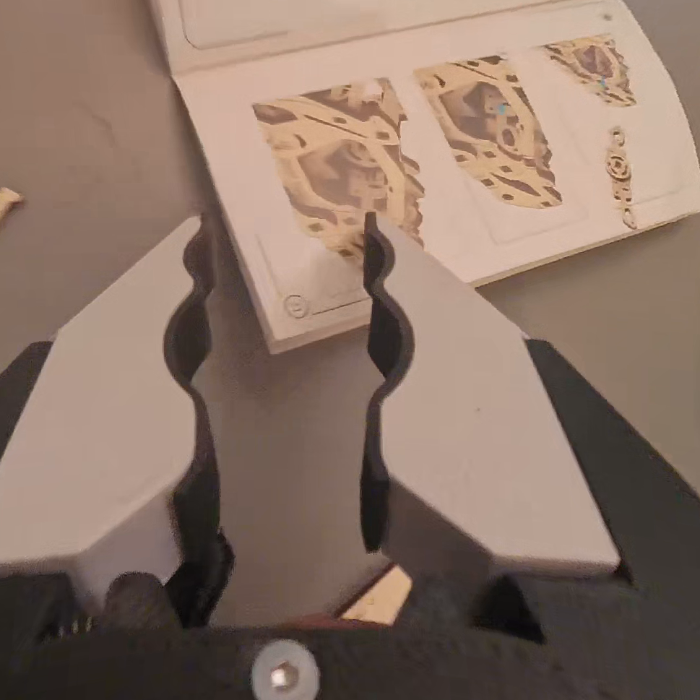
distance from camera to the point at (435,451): 8 centimeters
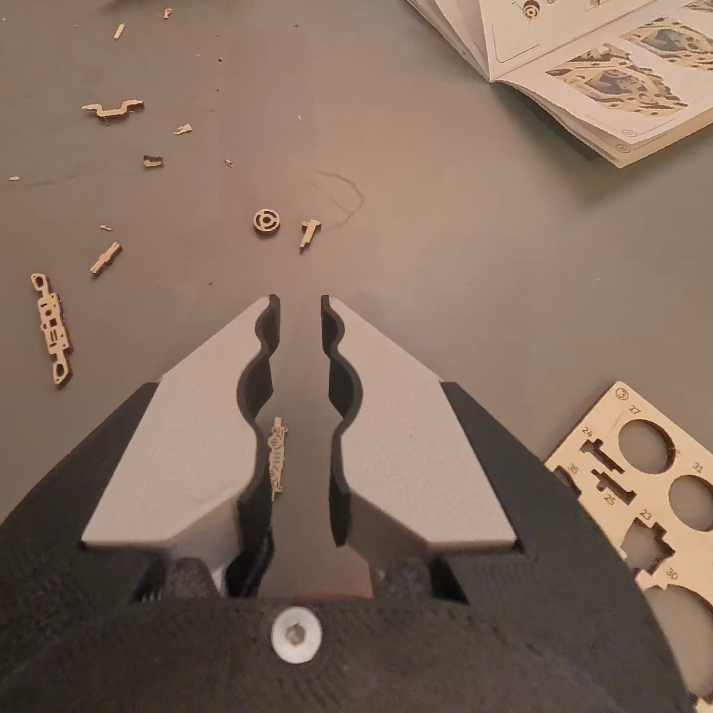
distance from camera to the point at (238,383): 9 centimeters
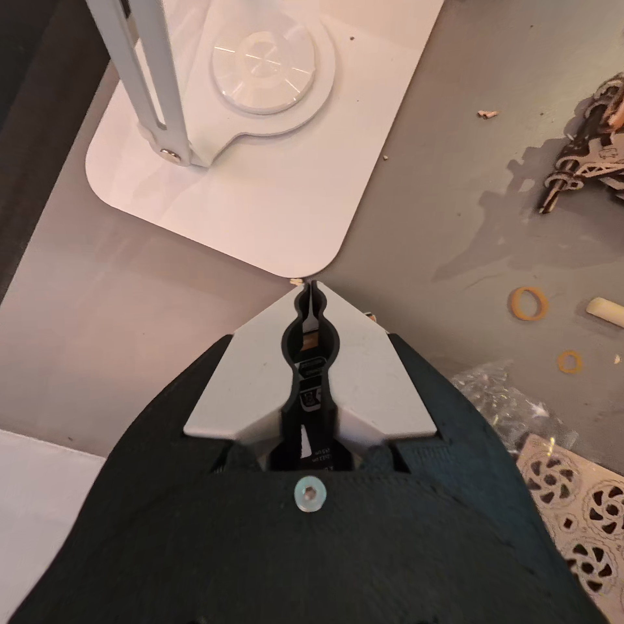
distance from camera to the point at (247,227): 16 centimeters
